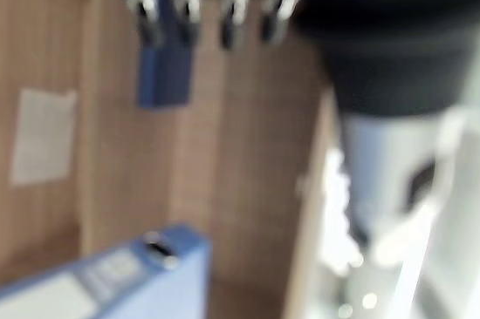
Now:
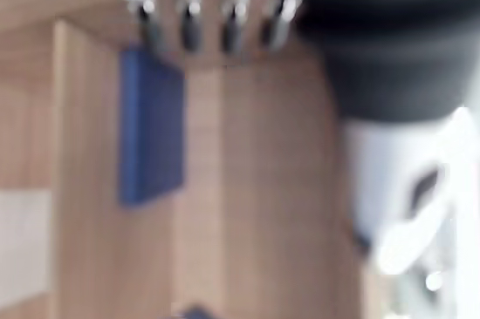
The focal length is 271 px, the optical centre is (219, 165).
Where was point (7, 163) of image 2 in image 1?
[32, 64]
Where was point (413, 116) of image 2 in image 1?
on the gripper
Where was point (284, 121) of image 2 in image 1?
[284, 53]
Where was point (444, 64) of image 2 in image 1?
on the gripper
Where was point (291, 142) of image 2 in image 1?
[287, 73]
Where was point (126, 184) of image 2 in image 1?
[141, 92]
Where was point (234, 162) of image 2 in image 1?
[235, 88]
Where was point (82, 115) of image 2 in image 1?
[110, 21]
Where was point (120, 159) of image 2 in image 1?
[137, 68]
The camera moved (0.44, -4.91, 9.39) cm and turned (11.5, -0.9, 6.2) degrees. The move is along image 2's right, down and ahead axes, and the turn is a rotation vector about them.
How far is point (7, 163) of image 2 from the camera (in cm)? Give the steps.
Same point in image 1: (32, 64)
Lens distortion: small
Without the rotation = (32, 64) rotated by (-11.5, 0.9, -6.2) degrees = (40, 142)
Shift in x = 40 - 7 = 33 px
Pixels from centre = 40 - 219 = -179 px
Depth = (focal length * move right - pixels from centre * move ahead) / shift = (271 * 0.44 - (-179) * 9.39) / 33 = (119.24 - (-1680.81)) / 33 = 1800.05 / 33 = 54.5 cm
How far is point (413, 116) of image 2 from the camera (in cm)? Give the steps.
Same point in image 1: it moves with the camera, so can't triangulate
Depth ~ 6.0 cm
